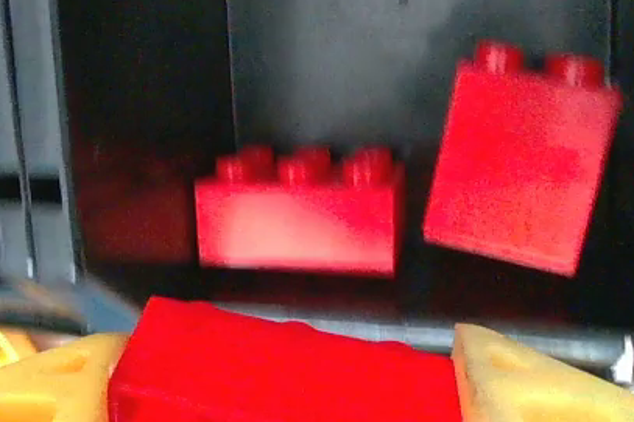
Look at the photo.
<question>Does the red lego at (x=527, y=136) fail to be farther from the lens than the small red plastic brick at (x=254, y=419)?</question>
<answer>No.</answer>
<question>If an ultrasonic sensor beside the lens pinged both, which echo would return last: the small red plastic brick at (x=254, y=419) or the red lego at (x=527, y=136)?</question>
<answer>The red lego.</answer>
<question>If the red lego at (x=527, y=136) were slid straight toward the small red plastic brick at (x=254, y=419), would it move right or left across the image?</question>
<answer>Left.</answer>
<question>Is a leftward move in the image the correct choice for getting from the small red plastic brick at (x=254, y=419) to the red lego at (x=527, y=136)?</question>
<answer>No.</answer>
